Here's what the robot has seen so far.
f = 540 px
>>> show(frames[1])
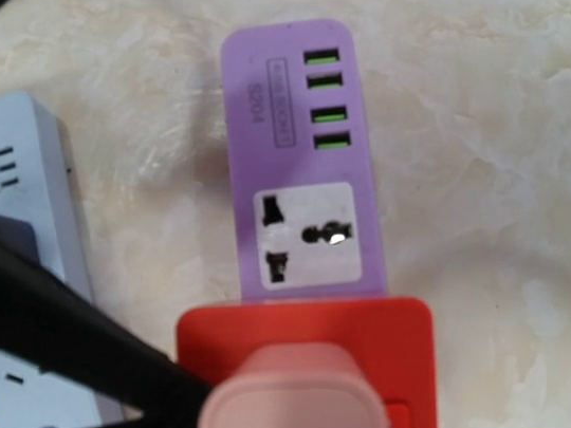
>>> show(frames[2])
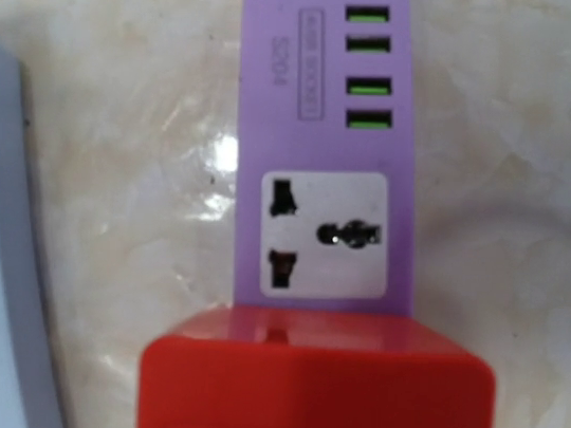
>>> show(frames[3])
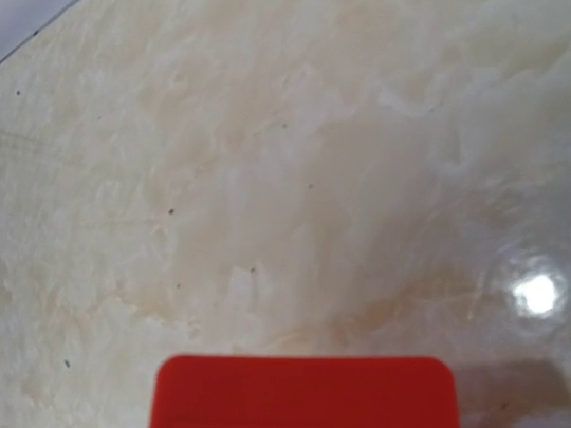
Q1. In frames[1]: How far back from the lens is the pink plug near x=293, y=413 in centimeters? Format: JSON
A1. {"estimate_cm": 7.4}

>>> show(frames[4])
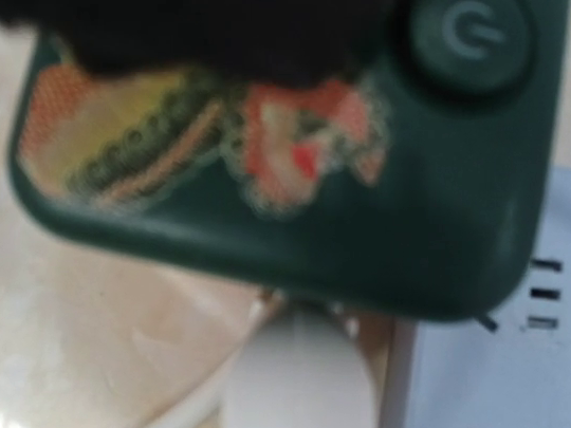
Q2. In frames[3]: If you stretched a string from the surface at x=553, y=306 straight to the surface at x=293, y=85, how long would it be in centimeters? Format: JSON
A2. {"estimate_cm": 12.4}

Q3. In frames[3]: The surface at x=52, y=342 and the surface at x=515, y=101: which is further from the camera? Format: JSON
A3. {"estimate": "surface at x=52, y=342"}

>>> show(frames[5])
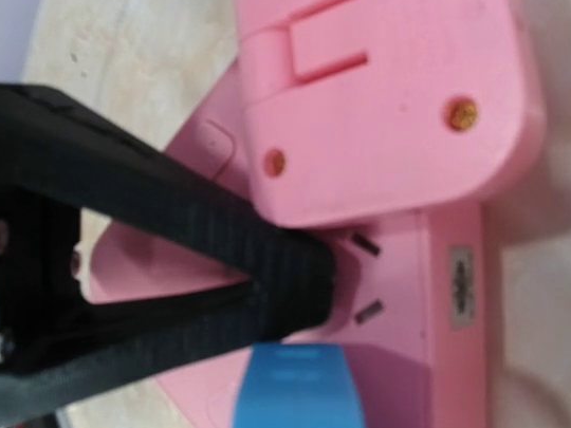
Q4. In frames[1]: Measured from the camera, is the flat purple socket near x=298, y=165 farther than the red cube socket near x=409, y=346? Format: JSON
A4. {"estimate": true}

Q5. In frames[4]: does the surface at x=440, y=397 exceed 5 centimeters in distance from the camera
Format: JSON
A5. {"estimate": true}

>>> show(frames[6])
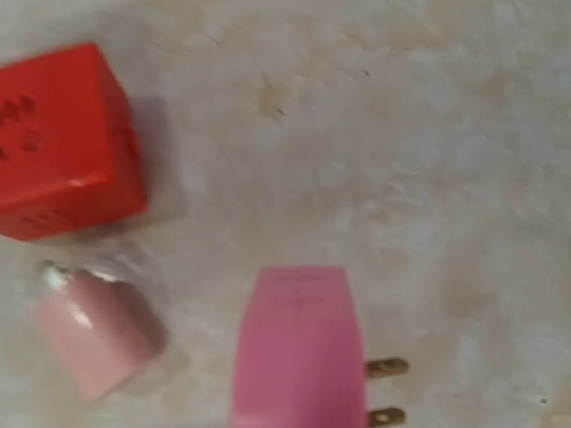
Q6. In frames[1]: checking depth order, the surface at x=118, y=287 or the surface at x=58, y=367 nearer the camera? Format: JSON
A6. {"estimate": "surface at x=58, y=367"}

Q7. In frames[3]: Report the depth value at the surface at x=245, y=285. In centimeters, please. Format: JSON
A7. {"estimate_cm": 20.2}

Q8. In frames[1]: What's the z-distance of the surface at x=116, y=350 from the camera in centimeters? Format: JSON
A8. {"estimate_cm": 8.3}

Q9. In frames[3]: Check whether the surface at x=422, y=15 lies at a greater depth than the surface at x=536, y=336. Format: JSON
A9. {"estimate": true}

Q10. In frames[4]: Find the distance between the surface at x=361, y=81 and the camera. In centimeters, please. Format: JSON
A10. {"estimate_cm": 4.8}

